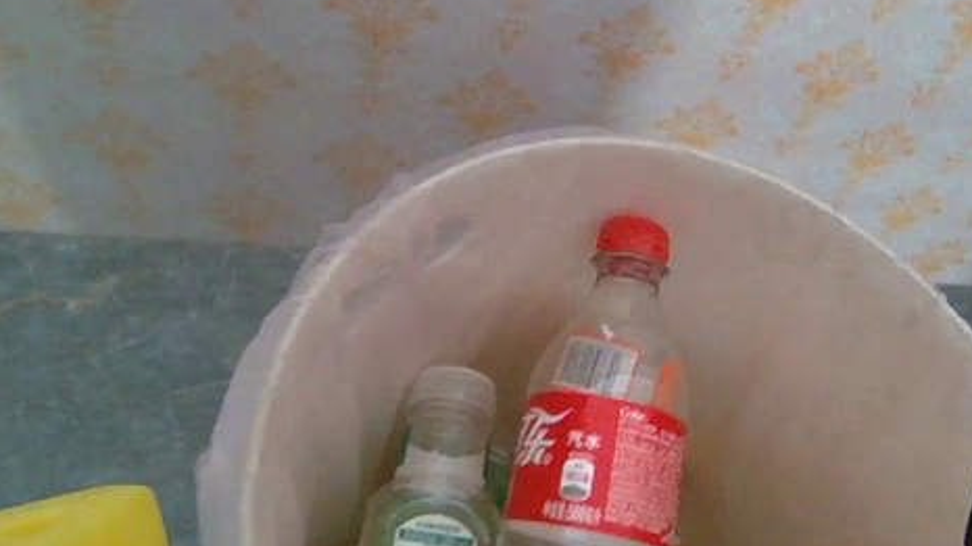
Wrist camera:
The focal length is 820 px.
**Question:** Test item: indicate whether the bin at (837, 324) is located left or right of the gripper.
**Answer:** right

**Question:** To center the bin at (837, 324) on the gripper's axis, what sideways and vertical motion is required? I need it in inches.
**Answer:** right: 4 / down: 5

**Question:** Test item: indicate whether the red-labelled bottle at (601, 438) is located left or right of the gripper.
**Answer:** right

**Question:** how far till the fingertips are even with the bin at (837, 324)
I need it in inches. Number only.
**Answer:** 9

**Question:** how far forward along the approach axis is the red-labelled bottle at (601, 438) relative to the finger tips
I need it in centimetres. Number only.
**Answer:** 15

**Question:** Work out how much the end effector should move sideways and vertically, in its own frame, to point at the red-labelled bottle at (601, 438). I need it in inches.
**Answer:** right: 1 / down: 5

